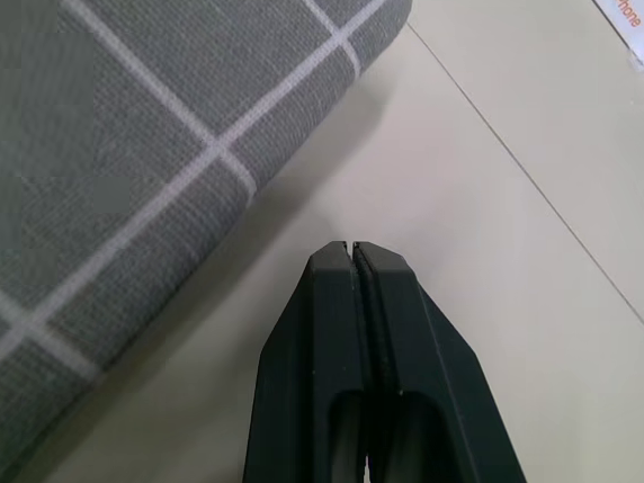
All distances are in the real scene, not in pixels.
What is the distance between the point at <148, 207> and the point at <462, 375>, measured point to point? 5.4 cm
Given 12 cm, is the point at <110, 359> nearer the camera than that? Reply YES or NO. YES
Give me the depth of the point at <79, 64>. Estimated at 6.8 cm.
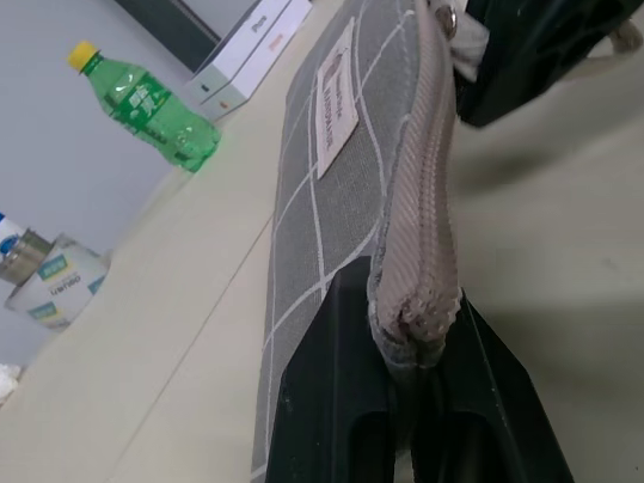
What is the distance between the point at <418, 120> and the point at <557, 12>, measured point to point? 3.8 cm
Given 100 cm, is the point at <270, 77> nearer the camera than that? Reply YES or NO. YES
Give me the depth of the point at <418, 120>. Estimated at 8.0 cm.
